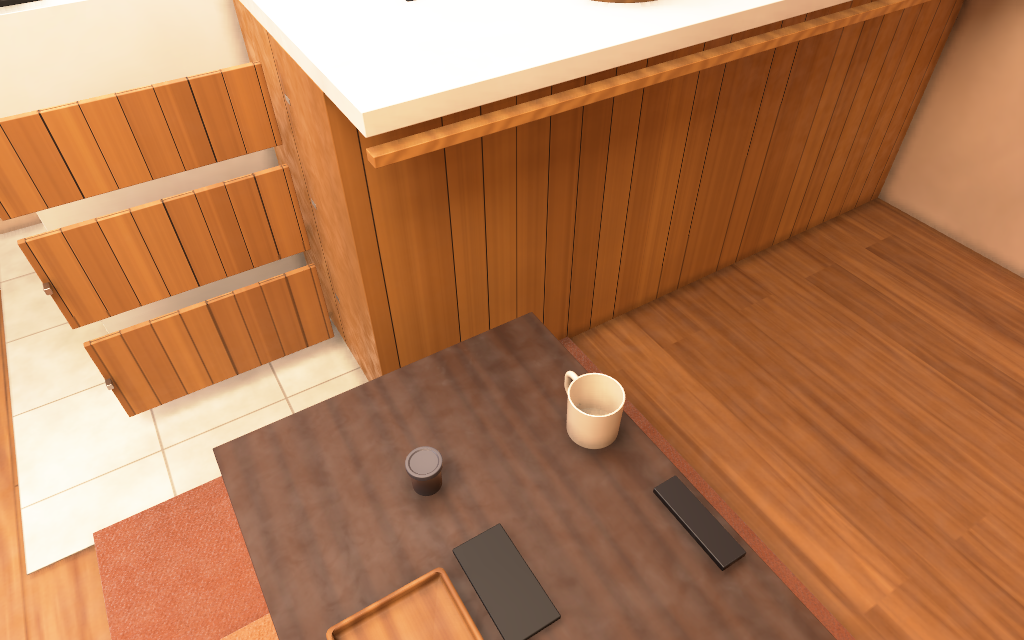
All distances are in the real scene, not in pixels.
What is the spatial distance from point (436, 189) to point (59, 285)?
29.82 inches

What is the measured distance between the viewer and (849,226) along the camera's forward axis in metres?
2.228

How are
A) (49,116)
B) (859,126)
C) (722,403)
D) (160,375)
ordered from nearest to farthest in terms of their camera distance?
(49,116) < (160,375) < (722,403) < (859,126)

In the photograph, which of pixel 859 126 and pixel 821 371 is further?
pixel 859 126

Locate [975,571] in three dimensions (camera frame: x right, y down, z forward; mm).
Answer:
(947, 514, 1372)

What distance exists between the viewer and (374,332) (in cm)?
144.9

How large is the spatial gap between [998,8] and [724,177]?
35.19 inches

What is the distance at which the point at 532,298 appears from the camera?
65.61 inches

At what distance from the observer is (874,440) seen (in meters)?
1.607

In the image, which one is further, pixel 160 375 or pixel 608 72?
pixel 160 375

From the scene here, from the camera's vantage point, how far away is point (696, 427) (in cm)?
163.8

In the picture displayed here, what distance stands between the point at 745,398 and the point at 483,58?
1092 millimetres

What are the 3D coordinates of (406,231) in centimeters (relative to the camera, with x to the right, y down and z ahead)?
(-20.9, -17.5, 133.1)

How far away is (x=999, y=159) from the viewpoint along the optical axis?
196.8 centimetres

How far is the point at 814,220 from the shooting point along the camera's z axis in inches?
86.68

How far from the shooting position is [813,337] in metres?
1.857

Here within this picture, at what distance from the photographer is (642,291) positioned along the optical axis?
6.270 feet

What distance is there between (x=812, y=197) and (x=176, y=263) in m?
1.806

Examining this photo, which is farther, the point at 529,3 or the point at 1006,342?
the point at 1006,342

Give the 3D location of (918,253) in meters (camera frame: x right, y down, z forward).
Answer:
(1.285, -0.210, 2.122)

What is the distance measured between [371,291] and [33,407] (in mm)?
1006

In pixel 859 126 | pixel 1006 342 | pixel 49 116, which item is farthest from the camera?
pixel 859 126

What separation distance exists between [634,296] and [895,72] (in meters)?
0.991
